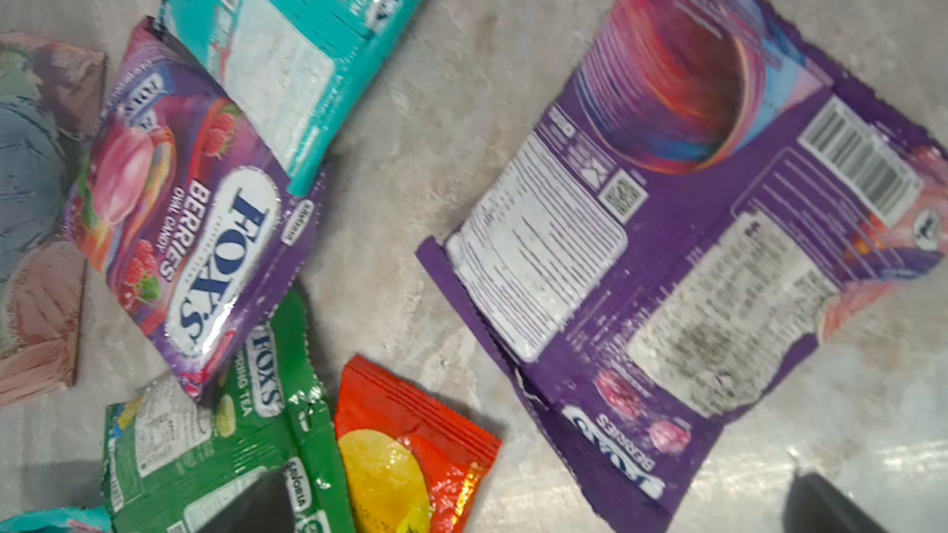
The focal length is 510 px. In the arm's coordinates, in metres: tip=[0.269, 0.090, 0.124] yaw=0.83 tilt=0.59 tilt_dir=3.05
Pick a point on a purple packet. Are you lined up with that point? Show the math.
Purple packet: pixel (702, 230)
Where the gripper would land: (626, 373)
Gap right in the picture ≈ 0.025 m
Gap up in the picture ≈ 0.046 m
Picture right, in the arm's axes = (cos(yaw), sin(yaw)) = (cos(0.83), sin(0.83)) = (0.675, 0.738)
Picture up, in the arm's axes = (-sin(yaw), cos(yaw)) = (-0.738, 0.675)
Move = gap right * picture right + gap up * picture up = 0.025 * (0.675, 0.738) + 0.046 * (-0.738, 0.675) = (-0.017, 0.050) m
Target = tip + move = (0.269, 0.090) + (-0.017, 0.050) = (0.252, 0.140) m
Distance to move = sqrt((-0.017)^2 + 0.050^2) = 0.053 m
Lined up (within 0.02 m)? 0.053 >= 0.02, so no
